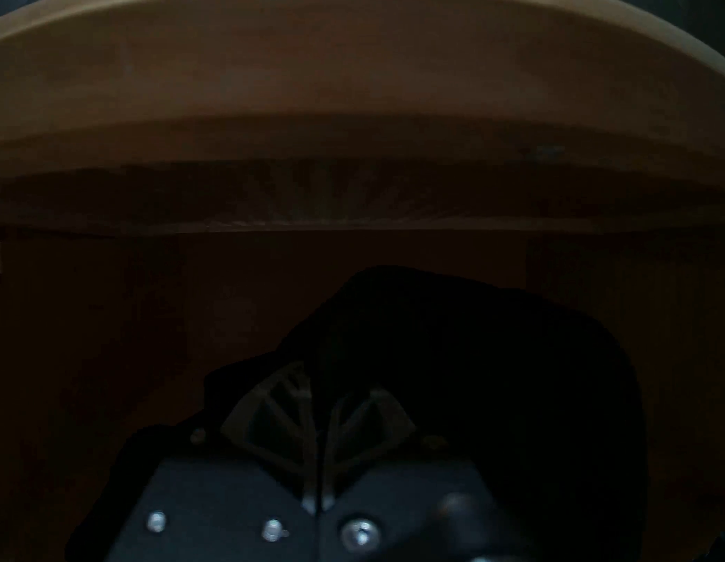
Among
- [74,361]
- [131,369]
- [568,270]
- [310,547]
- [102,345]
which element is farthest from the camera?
[568,270]

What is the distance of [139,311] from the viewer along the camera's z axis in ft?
0.792

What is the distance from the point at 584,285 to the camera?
280 mm

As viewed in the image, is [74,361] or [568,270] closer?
[74,361]

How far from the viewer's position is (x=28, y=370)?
132 millimetres

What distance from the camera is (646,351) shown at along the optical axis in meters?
0.210

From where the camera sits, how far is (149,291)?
0.840 ft

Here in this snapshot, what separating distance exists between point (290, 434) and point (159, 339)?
0.773 ft

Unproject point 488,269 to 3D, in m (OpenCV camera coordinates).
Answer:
(0.128, -0.011, 0.347)

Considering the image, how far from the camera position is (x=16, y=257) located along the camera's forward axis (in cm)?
12.4

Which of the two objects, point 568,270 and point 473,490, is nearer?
point 473,490

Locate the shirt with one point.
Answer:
[488, 364]

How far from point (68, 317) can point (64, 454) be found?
0.080 m

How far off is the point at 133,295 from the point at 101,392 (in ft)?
0.248

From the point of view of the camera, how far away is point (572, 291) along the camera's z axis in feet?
0.967

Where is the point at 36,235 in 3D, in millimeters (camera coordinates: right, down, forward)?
(-166, -23, 139)

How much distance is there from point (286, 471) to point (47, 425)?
0.558 ft

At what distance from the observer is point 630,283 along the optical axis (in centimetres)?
22.9
